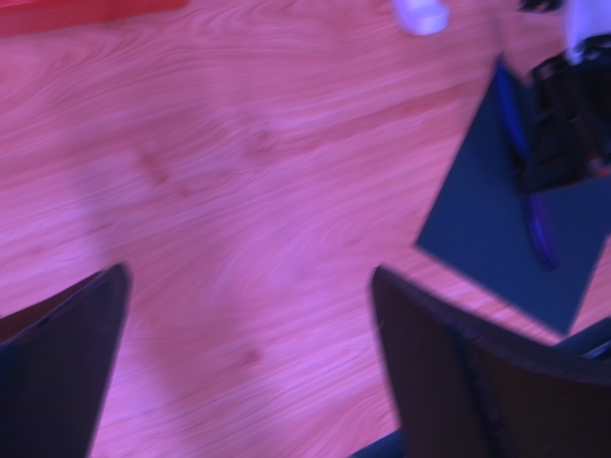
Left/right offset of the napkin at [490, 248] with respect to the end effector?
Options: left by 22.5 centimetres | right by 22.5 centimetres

right by 22.5 centimetres

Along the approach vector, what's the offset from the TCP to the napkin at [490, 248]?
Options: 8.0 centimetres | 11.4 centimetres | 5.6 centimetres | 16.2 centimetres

16.2 centimetres

